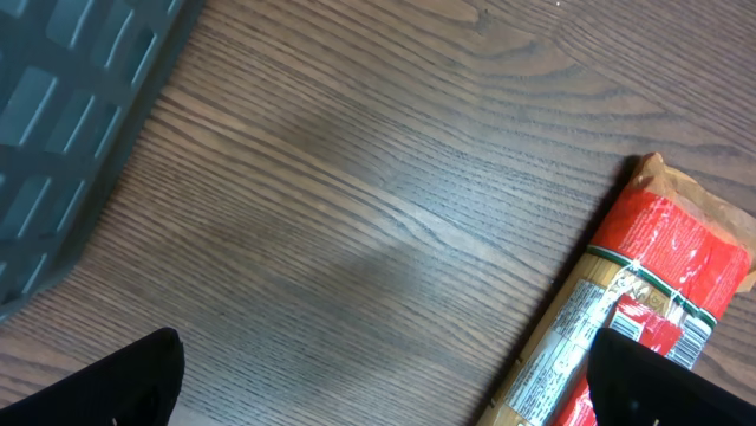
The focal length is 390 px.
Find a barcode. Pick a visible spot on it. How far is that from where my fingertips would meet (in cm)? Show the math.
Where the fingertips would meet: at (375, 349), depth ≈ 9.5 cm
Barcode: at (633, 327), depth ≈ 20.1 cm
Ahead = object depth - fingertip depth = 20.1 - 9.5 = 10.6 cm
Right of the fingertips ≈ 13.5 cm
Down from the fingertips ≈ 2.6 cm
Total distance = sqrt(ahead^2 + right^2 + down^2) = sqrt(10.6^2 + 13.5^2 + 2.6^2) = 17.4 cm
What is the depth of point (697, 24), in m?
0.238
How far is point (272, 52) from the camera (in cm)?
21.9
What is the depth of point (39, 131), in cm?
12.8
